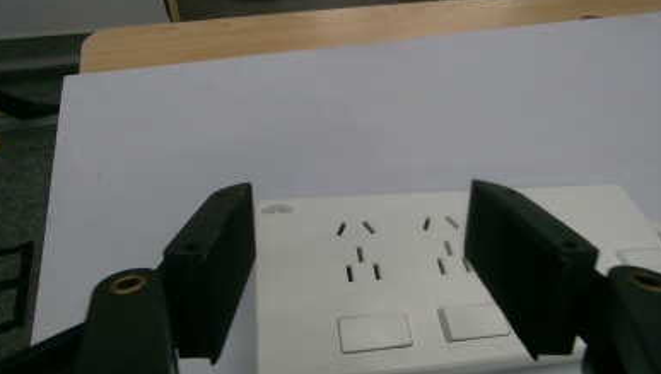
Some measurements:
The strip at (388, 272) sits seventeen centimetres from the camera.
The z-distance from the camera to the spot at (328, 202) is nineteen centimetres.
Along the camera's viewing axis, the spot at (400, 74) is thirty-one centimetres out.
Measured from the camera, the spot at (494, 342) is sixteen centimetres away.
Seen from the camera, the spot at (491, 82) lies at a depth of thirty-one centimetres.
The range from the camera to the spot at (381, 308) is sixteen centimetres.
